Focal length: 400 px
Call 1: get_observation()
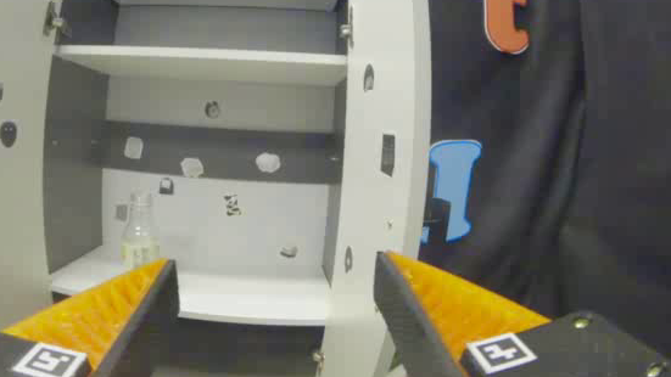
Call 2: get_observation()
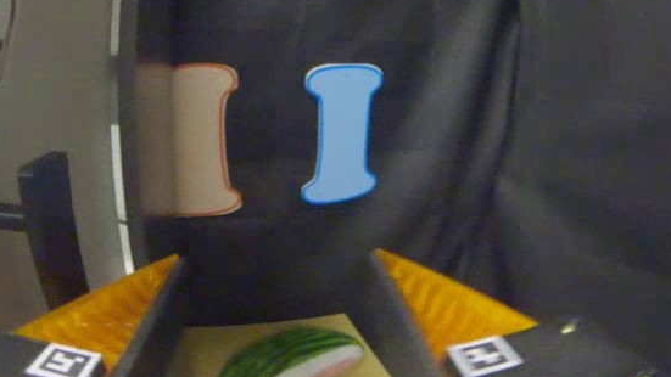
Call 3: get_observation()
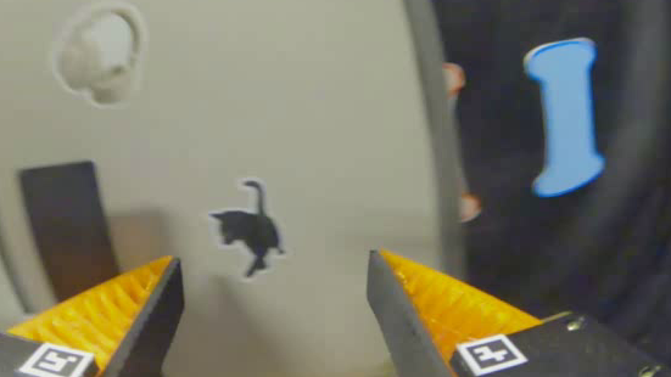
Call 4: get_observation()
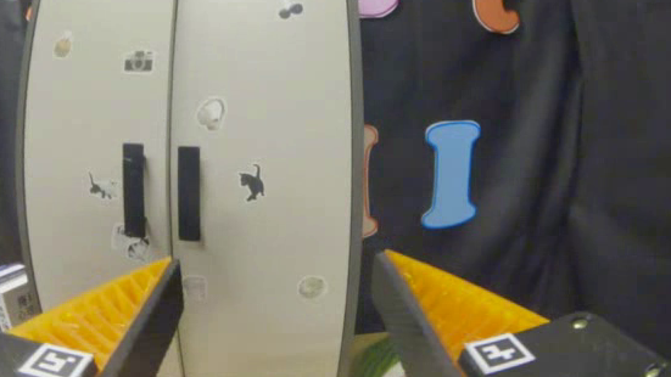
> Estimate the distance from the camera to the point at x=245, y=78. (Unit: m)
0.51 m
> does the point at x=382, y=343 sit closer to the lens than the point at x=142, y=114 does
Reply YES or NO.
NO
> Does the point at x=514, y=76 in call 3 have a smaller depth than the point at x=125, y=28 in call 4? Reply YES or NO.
NO
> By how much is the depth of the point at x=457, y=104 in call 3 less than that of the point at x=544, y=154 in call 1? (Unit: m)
0.39 m
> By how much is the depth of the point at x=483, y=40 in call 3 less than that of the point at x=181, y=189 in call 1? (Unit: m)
0.20 m
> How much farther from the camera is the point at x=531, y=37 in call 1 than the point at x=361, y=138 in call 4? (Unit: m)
0.43 m
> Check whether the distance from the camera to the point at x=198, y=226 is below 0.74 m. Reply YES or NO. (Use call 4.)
YES
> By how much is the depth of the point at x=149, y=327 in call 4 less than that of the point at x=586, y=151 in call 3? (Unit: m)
0.54 m
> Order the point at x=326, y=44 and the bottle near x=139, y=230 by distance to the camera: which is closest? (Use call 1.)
The bottle near x=139, y=230
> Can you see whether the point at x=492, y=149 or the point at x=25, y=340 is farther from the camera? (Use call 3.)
The point at x=492, y=149
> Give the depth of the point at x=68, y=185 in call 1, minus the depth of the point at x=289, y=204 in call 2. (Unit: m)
-0.20 m
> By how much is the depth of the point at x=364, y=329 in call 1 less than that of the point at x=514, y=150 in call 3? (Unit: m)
0.25 m
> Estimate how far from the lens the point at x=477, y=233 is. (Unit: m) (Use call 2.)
1.00 m
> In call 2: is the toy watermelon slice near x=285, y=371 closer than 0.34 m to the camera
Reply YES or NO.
NO
